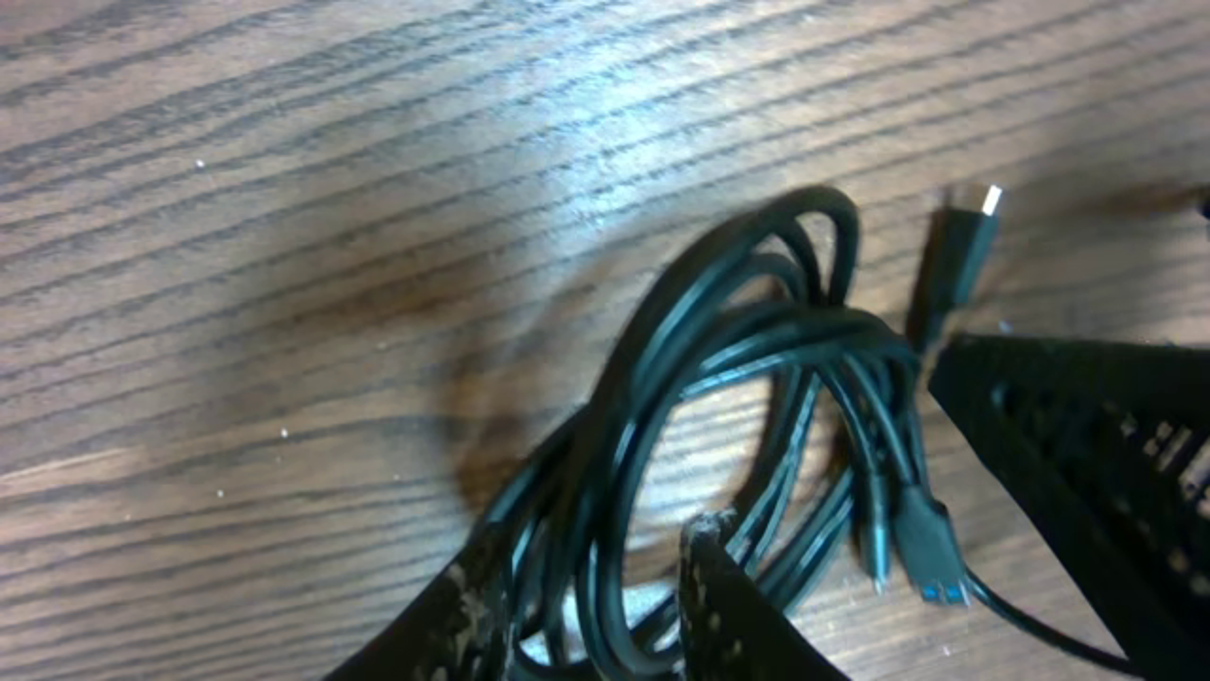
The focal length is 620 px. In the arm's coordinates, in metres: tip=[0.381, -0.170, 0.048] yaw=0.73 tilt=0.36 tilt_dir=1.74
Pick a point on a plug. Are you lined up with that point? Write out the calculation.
Plug: at (927, 540)
Going straight down, the gripper lands at: (580, 504)
Error right in the image ≈ 0.098 m
Error up in the image ≈ -0.029 m
Image right, in the arm's axes = (cos(yaw), sin(yaw)) = (cos(0.73), sin(0.73)) = (0.745, 0.667)
Image up, in the arm's axes = (-sin(yaw), cos(yaw)) = (-0.667, 0.745)
Move = error right × image right + error up × image up = 0.098 × (0.745, 0.667) + (-0.029) × (-0.667, 0.745) = (0.092, 0.044) m
New position = tip + move = (0.381, -0.170) + (0.092, 0.044) = (0.473, -0.126) m
Length of the move = √(0.092² + 0.044²) = 0.102 m
Lined up (within 0.02 m)? 0.102 ≥ 0.02, so no
